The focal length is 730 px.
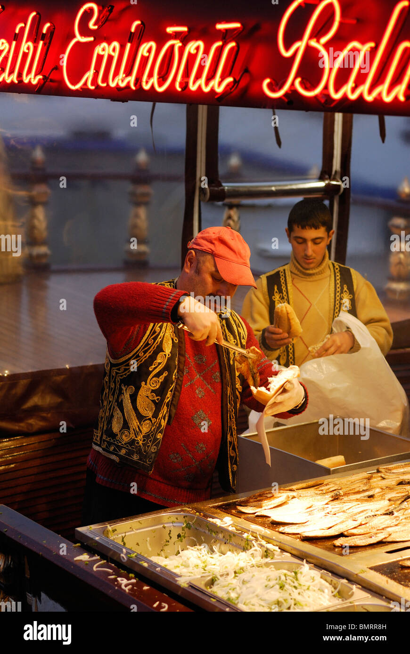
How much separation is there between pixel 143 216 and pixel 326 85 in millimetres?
1253

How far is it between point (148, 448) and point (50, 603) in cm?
61

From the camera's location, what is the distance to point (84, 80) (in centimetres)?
371

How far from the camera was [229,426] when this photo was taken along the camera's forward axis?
2562 millimetres

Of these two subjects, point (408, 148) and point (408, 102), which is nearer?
point (408, 102)

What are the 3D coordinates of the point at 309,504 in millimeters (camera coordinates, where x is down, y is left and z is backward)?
(568, -334, -2326)

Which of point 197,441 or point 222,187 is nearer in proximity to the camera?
point 197,441

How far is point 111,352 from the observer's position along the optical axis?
242cm

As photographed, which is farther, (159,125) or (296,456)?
(159,125)

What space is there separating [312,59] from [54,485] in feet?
8.87

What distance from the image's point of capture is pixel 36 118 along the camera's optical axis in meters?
3.83

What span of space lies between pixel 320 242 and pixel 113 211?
1.20 metres

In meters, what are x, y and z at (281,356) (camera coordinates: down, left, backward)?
(0.17, -0.45, -4.28)

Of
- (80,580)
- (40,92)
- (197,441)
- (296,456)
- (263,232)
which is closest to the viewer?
(80,580)

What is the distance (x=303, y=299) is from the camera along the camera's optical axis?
14.0ft

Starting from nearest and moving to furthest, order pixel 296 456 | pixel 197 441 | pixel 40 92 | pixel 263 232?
pixel 197 441
pixel 296 456
pixel 40 92
pixel 263 232

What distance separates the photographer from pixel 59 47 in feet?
12.3

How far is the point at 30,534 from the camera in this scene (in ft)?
6.65

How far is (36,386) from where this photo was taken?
3889 millimetres

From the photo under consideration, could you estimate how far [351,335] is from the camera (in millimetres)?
4180

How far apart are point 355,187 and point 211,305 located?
8.85ft

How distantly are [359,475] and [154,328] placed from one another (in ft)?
3.04

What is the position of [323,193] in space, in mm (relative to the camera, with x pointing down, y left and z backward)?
(-867, -766, -4715)
